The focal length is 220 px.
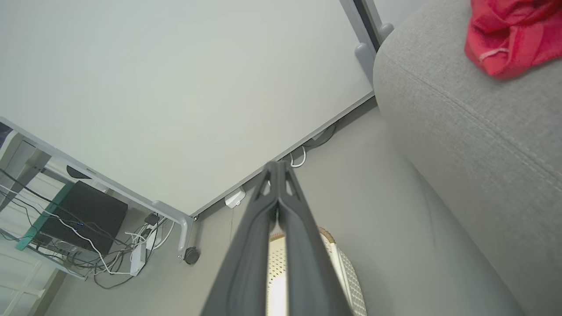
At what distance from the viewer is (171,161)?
772mm

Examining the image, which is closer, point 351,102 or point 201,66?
point 201,66

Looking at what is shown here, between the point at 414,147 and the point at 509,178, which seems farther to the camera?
the point at 414,147

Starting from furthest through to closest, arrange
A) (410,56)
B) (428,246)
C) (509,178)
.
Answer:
(428,246)
(410,56)
(509,178)

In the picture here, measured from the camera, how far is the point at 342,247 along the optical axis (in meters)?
0.54

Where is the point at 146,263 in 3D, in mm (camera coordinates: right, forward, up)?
(-707, 1127, -574)

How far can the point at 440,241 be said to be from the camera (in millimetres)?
422

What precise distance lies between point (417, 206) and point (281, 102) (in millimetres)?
467

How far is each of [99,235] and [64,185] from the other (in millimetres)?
473

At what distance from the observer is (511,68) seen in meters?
0.17

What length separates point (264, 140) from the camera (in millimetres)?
765

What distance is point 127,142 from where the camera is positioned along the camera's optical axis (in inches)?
27.70

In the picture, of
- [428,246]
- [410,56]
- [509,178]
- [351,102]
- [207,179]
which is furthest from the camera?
[207,179]

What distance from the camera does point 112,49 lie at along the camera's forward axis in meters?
0.54

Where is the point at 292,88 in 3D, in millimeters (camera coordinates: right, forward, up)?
(41, 661, 208)

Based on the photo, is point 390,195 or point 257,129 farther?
point 257,129

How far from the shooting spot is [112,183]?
79.2 centimetres

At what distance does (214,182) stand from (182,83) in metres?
0.40

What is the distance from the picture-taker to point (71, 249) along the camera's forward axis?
4.630 feet

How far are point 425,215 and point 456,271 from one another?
0.390ft

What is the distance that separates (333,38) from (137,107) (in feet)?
1.98

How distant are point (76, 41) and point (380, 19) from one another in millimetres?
791

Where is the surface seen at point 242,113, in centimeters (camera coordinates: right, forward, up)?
(-11.7, 68.9, 13.8)
